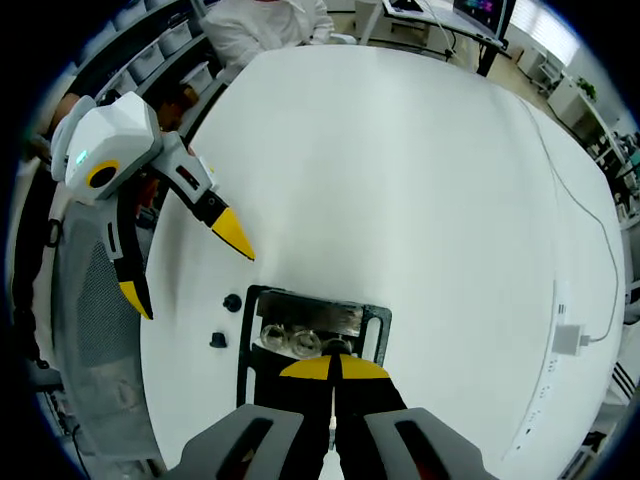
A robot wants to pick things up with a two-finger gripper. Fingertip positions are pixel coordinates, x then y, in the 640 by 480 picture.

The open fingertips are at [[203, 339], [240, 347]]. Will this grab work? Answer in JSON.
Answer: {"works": true}

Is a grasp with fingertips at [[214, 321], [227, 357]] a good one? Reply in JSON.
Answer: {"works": true}

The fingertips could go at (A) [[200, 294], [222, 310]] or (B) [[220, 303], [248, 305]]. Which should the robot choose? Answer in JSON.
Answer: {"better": "B", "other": "misses"}

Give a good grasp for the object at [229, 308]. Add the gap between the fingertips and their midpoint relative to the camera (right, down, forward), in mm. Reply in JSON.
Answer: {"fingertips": [[221, 295], [245, 313]], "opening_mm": 34, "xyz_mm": [-98, 50, 195]}

